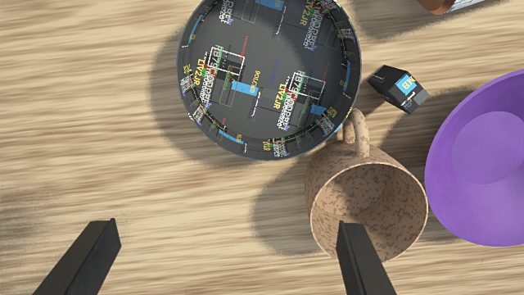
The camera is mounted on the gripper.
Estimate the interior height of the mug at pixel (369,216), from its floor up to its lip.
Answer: 2.8 in
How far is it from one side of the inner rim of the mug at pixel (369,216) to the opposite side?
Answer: 3.4 in
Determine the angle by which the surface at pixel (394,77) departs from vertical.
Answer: 0°
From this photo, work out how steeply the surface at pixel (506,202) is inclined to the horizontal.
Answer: 43°
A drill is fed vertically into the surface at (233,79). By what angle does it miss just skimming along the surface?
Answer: 90°
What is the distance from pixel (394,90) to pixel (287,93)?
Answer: 3.5 in
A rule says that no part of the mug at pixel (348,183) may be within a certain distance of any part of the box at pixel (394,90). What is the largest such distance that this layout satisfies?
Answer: 0.9 in
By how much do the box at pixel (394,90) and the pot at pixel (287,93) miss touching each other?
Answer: 0.9 in
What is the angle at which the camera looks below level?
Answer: 71°
